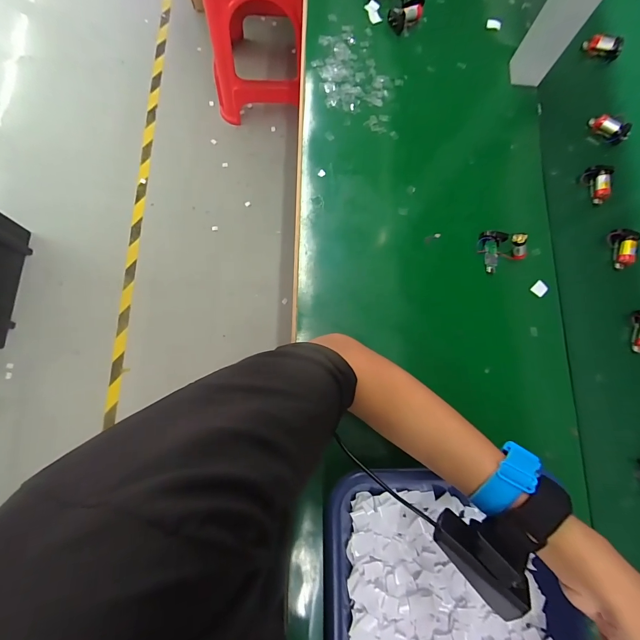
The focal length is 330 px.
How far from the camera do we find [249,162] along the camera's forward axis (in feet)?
4.092

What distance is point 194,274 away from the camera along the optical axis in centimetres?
115.9

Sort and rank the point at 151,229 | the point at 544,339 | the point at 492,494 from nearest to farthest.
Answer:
1. the point at 492,494
2. the point at 544,339
3. the point at 151,229

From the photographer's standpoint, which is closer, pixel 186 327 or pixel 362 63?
pixel 362 63

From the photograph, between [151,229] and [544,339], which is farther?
[151,229]

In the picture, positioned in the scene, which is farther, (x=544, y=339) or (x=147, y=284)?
(x=147, y=284)

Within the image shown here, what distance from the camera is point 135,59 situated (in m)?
1.333

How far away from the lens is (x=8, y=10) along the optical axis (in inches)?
62.02

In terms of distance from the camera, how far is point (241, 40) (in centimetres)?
137.5

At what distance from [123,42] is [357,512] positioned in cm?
187.2

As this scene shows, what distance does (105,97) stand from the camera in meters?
1.293

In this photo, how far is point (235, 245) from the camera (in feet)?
3.893

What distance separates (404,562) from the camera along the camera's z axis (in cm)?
34.0

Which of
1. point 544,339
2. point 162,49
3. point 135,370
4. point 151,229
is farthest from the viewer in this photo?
point 162,49

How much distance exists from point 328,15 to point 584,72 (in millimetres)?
410

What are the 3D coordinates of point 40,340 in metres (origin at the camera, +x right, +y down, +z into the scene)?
(-0.923, 0.066, 1.096)

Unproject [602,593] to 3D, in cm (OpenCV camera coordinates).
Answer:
(17.6, 17.0, 20.6)

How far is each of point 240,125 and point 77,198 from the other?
2.150 ft

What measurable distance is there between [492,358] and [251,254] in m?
0.887

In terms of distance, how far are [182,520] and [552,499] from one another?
0.806ft

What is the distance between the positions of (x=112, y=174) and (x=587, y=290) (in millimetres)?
1456

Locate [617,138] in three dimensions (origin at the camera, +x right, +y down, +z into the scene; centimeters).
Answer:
(42.3, -25.9, 47.3)

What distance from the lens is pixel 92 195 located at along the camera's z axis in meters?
1.206
